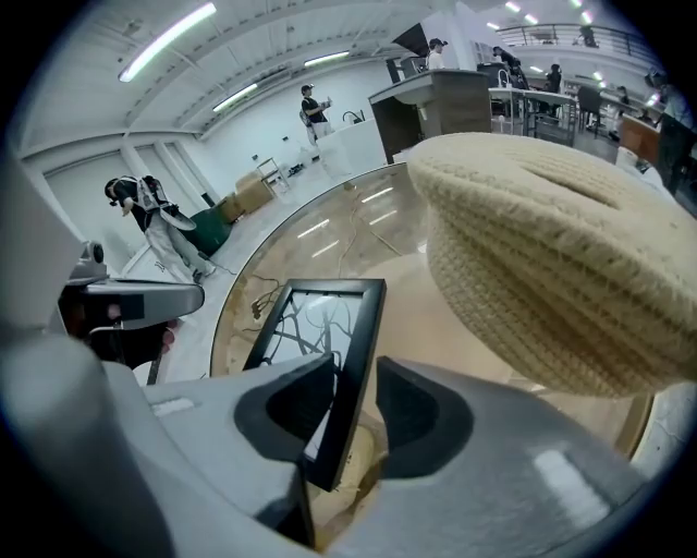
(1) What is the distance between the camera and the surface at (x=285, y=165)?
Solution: 4.21 metres
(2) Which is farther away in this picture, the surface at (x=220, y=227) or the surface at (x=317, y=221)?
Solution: The surface at (x=220, y=227)
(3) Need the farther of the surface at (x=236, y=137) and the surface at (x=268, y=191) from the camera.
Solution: The surface at (x=236, y=137)
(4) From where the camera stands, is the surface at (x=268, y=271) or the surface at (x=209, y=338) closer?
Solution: The surface at (x=268, y=271)
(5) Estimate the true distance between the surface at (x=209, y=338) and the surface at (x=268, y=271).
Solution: 1.19 metres
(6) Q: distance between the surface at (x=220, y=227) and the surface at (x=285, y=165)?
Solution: 3.20 metres
